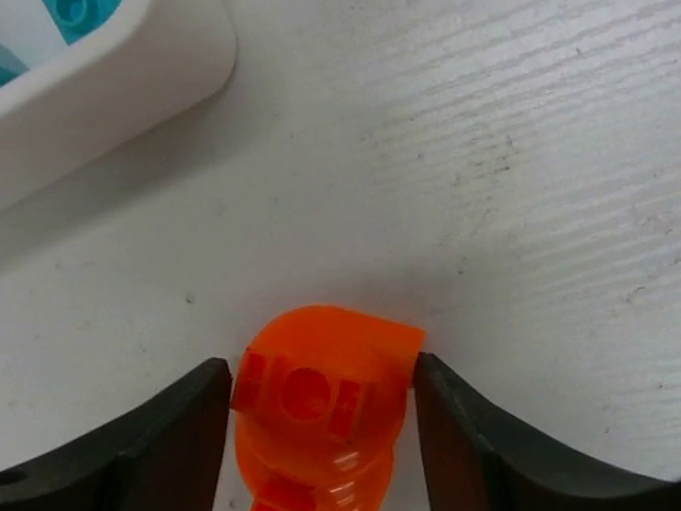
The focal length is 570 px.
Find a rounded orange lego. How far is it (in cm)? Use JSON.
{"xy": [325, 377], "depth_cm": 13.2}
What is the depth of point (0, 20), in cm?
16.1
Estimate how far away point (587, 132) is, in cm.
13.6
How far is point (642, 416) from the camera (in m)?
0.143
